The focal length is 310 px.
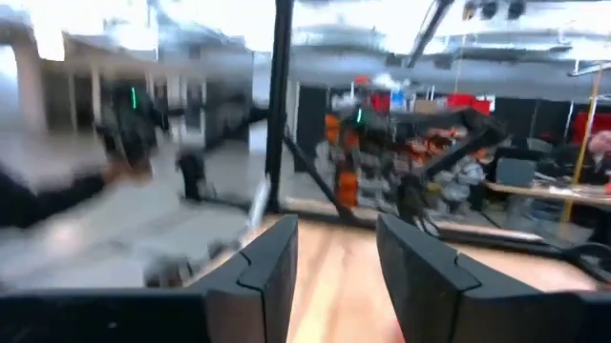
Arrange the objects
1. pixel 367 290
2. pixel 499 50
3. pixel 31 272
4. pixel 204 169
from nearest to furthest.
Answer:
pixel 367 290, pixel 204 169, pixel 31 272, pixel 499 50

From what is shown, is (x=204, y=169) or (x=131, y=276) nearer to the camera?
(x=204, y=169)

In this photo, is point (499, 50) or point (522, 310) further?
point (499, 50)

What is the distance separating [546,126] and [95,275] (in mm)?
4887

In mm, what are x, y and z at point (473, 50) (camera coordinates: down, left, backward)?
(-1591, -2172, -3985)

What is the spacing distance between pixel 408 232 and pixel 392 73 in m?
4.55

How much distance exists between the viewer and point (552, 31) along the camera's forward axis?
3.72 meters

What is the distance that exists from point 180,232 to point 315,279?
2.36 metres

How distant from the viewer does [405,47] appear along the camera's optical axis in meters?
4.08

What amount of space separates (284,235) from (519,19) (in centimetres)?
490.1

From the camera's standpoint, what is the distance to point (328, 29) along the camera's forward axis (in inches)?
165.14

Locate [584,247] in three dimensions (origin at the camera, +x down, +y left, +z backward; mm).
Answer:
(170, -635, -696)

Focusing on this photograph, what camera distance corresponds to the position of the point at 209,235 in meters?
2.59

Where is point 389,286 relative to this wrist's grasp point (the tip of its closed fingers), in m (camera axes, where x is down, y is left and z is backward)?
(0.016, -0.015, 0.016)

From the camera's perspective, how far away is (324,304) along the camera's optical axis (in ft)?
1.52

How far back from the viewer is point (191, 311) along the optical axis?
1.39 inches

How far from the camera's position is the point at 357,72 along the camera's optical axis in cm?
435.6

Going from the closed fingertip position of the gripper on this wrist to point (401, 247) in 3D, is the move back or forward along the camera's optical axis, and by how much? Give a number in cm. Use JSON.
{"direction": "back", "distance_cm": 2.6}

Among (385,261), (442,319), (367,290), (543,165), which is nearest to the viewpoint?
(442,319)

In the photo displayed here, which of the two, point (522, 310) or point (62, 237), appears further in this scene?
point (62, 237)

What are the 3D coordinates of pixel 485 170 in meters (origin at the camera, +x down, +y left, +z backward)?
(-0.020, -1.269, -2.171)

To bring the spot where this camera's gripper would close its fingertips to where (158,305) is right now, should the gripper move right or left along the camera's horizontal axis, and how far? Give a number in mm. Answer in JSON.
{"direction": "left", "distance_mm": 28}

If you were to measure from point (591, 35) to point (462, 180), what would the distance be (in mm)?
3231

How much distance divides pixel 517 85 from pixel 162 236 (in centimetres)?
448.0

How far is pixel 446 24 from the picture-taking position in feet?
13.02

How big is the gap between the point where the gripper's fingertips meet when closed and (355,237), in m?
0.65

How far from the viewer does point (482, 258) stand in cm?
68.0
